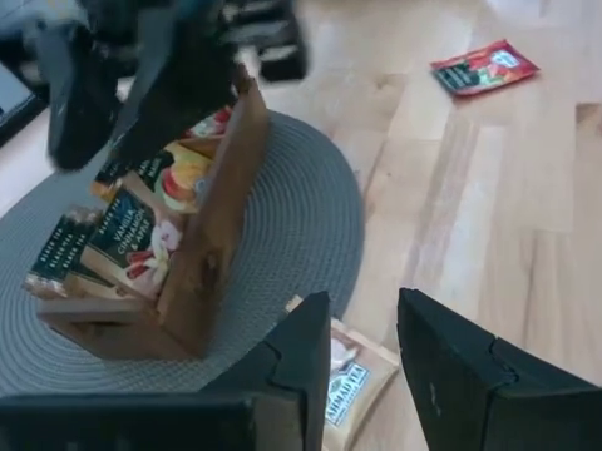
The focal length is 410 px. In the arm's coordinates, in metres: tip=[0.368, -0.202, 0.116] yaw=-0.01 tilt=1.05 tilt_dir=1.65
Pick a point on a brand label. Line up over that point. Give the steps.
Brand label: at (348, 381)
Where the gripper would land: (387, 431)
Offset right in the image ~ -0.019 m
Offset up in the image ~ 0.025 m
Image right, in the arm's axes = (cos(yaw), sin(yaw)) = (cos(-0.01), sin(-0.01)) = (1.000, -0.010)
Image up, in the arm's axes = (-sin(yaw), cos(yaw)) = (0.010, 1.000)
Move = offset right * image right + offset up * image up = -0.019 * (1.000, -0.010) + 0.025 * (0.010, 1.000) = (-0.019, 0.025) m
New position = tip + move = (0.368, -0.202) + (-0.019, 0.025) = (0.349, -0.177) m
Length of the move = sqrt((-0.019)**2 + 0.025**2) = 0.031 m
Already lined up (within 0.02 m)? 0.031 >= 0.02, so no
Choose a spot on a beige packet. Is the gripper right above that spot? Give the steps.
Beige packet: at (133, 243)
Where the gripper would land: (387, 431)
Offset right in the image ~ -0.143 m
Offset up in the image ~ 0.101 m
Image right, in the arm's axes = (cos(yaw), sin(yaw)) = (cos(-0.01), sin(-0.01)) = (1.000, -0.010)
Image up, in the arm's axes = (-sin(yaw), cos(yaw)) = (0.010, 1.000)
Move = offset right * image right + offset up * image up = -0.143 * (1.000, -0.010) + 0.101 * (0.010, 1.000) = (-0.142, 0.102) m
New position = tip + move = (0.368, -0.202) + (-0.142, 0.102) = (0.226, -0.100) m
Length of the move = sqrt((-0.142)**2 + 0.102**2) = 0.175 m
Lined up (within 0.02 m)? 0.175 >= 0.02, so no
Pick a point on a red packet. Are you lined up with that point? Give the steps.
Red packet: at (482, 70)
Where the gripper would land: (387, 431)
Offset right in the image ~ 0.117 m
Offset up in the image ~ 0.288 m
Image right, in the arm's axes = (cos(yaw), sin(yaw)) = (cos(-0.01), sin(-0.01)) = (1.000, -0.010)
Image up, in the arm's axes = (-sin(yaw), cos(yaw)) = (0.010, 1.000)
Move = offset right * image right + offset up * image up = 0.117 * (1.000, -0.010) + 0.288 * (0.010, 1.000) = (0.120, 0.287) m
New position = tip + move = (0.368, -0.202) + (0.120, 0.287) = (0.488, 0.085) m
Length of the move = sqrt(0.120**2 + 0.287**2) = 0.311 m
Lined up (within 0.02 m)? 0.311 >= 0.02, so no
